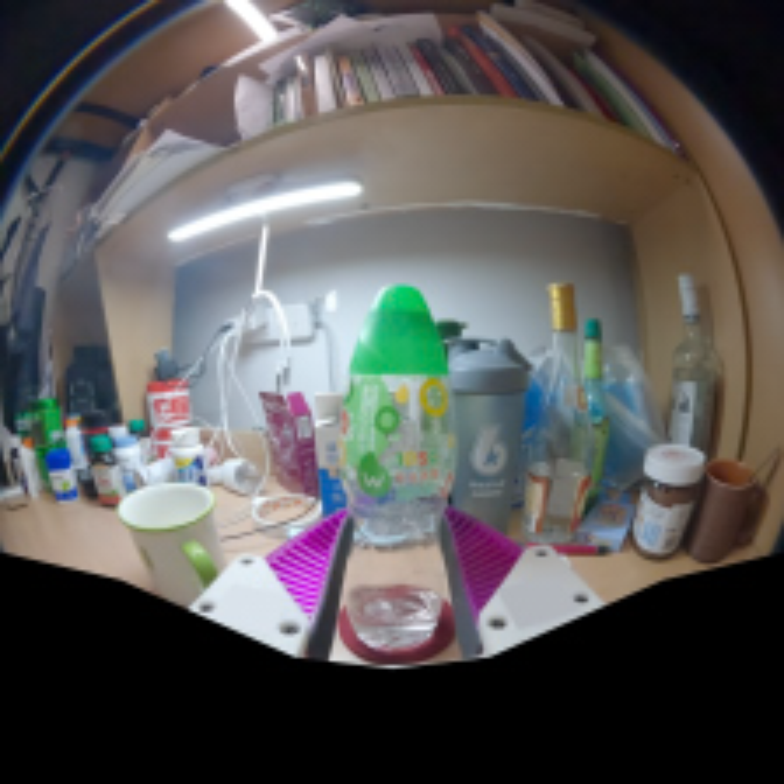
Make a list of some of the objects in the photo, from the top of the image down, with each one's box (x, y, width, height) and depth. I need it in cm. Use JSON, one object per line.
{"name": "glass bottle", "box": [522, 284, 70, 258], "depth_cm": 26.2}
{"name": "white power strip", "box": [245, 301, 70, 45], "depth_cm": 61.8}
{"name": "glass bottle", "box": [584, 318, 25, 190], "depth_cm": 30.3}
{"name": "gray shaker bottle", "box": [448, 336, 84, 196], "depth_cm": 27.5}
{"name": "magenta package", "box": [259, 392, 59, 105], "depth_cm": 40.6}
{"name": "white mug", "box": [119, 483, 105, 123], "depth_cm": 16.0}

